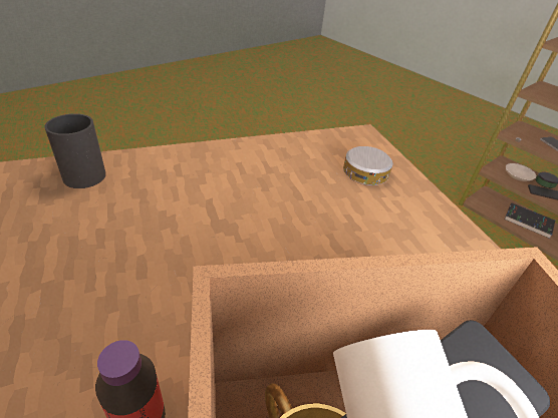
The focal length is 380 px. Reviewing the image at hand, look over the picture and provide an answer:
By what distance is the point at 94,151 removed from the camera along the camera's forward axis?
59.5 cm

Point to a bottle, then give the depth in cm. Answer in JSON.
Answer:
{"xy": [129, 391], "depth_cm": 29.9}

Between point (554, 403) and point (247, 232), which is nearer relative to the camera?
point (554, 403)

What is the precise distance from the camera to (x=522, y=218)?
180.6 cm

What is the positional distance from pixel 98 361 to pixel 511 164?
1953 millimetres

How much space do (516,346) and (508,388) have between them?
166 mm

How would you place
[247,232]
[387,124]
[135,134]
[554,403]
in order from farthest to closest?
[387,124] > [135,134] > [247,232] > [554,403]

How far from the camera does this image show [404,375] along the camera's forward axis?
209mm

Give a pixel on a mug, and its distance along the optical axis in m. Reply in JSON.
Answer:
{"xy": [76, 149], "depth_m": 0.569}

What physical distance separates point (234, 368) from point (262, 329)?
0.070 metres

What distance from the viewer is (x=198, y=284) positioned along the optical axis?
282 mm

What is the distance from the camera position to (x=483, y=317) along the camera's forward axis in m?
0.387

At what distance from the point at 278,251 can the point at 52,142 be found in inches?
14.57

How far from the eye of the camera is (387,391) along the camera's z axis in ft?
0.683

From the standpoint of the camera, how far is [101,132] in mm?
2140

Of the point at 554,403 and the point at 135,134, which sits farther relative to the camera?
the point at 135,134

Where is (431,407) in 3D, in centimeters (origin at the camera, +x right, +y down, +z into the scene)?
(7.9, 10.3, 20.2)

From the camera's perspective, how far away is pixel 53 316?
440 millimetres

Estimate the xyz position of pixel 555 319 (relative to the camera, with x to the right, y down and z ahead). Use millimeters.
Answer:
(224, 89, 314)

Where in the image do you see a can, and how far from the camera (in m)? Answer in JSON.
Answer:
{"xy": [367, 165], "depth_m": 0.669}
